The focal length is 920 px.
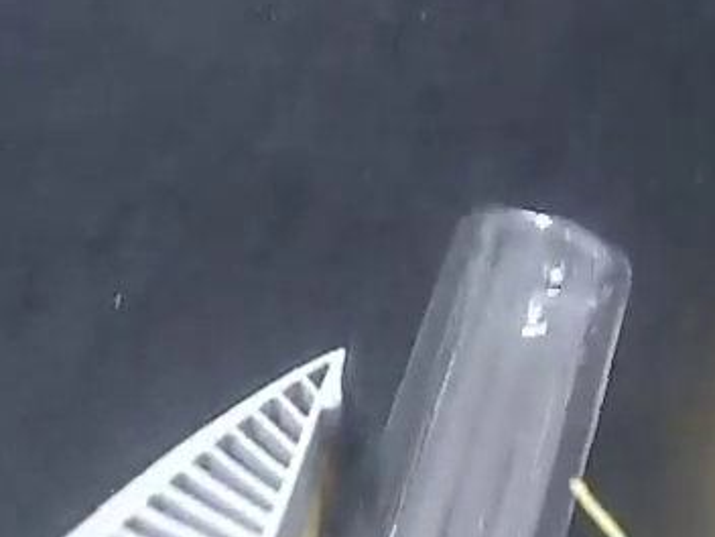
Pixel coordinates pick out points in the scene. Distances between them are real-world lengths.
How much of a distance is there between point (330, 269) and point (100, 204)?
0.065 meters

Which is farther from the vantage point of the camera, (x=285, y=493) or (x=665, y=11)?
(x=665, y=11)

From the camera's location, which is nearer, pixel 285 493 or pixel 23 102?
pixel 285 493

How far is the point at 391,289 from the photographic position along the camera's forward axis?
0.230m

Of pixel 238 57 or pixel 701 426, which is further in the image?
pixel 238 57

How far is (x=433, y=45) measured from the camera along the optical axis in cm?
25.8

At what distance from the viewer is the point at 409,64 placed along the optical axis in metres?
0.256

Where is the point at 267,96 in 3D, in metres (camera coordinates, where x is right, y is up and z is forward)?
(-0.025, 0.048, 0.256)

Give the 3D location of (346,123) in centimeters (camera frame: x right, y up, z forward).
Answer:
(-0.3, 4.0, 25.0)

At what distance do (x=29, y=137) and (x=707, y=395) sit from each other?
19.0cm

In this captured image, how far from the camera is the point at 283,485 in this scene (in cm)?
10.2

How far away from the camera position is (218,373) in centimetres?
22.9

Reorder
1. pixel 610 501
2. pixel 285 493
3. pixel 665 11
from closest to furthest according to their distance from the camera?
1. pixel 285 493
2. pixel 610 501
3. pixel 665 11

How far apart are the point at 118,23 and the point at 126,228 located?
66 millimetres

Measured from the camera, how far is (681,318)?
0.719ft

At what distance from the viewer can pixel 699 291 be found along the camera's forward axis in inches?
8.71

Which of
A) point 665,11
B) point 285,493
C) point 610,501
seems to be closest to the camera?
point 285,493

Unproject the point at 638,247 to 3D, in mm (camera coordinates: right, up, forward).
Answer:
(71, 5, 227)

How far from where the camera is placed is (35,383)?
235 mm

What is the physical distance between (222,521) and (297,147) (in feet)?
0.538

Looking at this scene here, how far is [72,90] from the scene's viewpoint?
265 mm

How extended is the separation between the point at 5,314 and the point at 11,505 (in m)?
0.047

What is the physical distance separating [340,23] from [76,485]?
0.139 m
